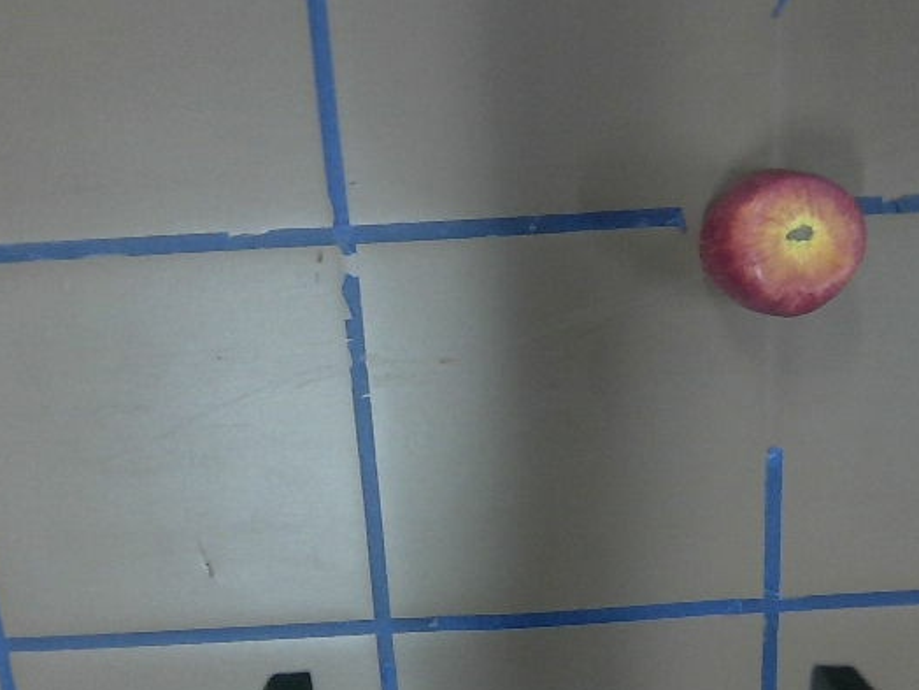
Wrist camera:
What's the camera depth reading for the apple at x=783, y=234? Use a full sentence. Looking through the camera, the apple at x=783, y=234 is about 38.7 cm away.
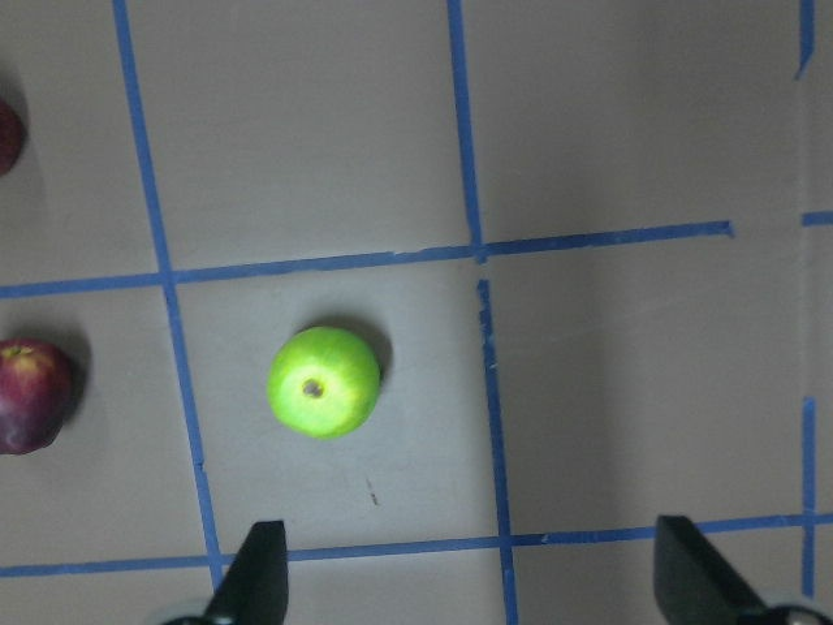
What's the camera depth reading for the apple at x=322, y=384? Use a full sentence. Looking through the camera, the apple at x=322, y=384 is about 40.4 cm away.
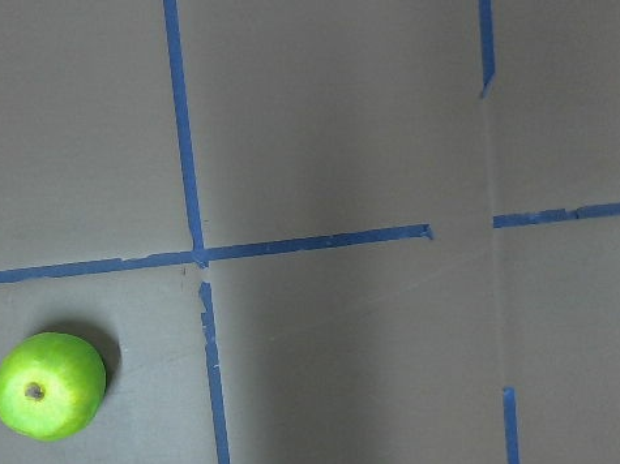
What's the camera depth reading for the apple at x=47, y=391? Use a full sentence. Looking through the camera, the apple at x=47, y=391 is about 42.7 cm away.
